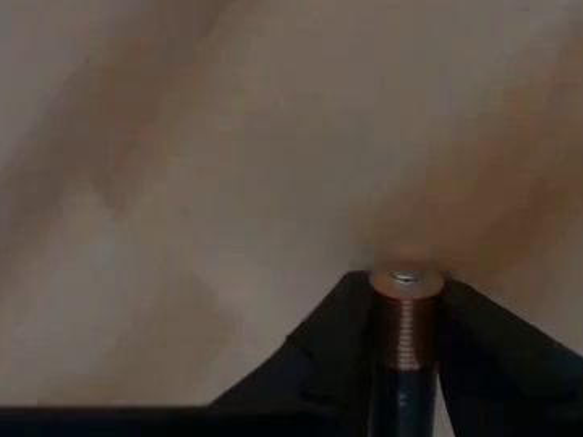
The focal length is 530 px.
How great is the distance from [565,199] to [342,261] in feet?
0.152

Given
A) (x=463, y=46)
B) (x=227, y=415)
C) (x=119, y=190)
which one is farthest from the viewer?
(x=119, y=190)

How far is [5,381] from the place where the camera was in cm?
14.2

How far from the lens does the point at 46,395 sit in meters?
0.141

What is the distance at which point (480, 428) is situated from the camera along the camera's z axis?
0.075m

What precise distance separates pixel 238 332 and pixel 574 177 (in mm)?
78

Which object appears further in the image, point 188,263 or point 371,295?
point 188,263

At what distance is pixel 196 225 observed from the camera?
11.6 centimetres

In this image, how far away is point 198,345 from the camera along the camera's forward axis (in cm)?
12.5

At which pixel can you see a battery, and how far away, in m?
[405,345], 0.094 m

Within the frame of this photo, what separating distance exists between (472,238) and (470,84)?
30 mm

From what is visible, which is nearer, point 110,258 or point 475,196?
point 475,196

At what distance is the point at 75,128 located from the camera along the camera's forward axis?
11.5cm

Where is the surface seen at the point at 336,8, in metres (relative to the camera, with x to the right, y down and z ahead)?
(0.008, -0.039, 0.095)

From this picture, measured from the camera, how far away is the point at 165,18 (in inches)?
4.08

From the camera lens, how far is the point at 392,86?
0.097 metres

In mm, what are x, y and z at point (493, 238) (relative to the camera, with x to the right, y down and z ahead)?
(40, 4, 101)

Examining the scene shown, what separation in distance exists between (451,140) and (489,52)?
0.017 m
